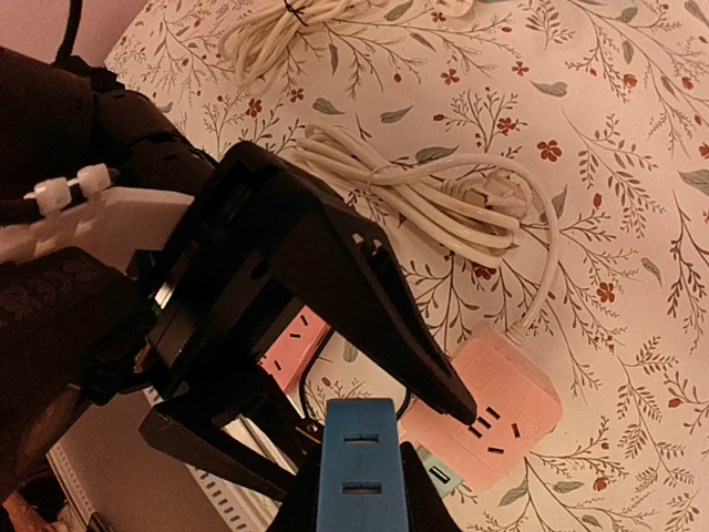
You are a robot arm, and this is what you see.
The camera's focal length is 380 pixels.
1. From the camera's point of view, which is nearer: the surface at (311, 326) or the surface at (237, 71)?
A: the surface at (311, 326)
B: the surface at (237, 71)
A
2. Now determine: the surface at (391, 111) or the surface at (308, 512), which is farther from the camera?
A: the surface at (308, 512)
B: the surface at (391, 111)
B
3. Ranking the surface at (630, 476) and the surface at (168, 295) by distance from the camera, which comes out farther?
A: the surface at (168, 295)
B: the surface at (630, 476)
B
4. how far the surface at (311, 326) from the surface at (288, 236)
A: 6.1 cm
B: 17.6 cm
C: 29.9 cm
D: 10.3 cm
B
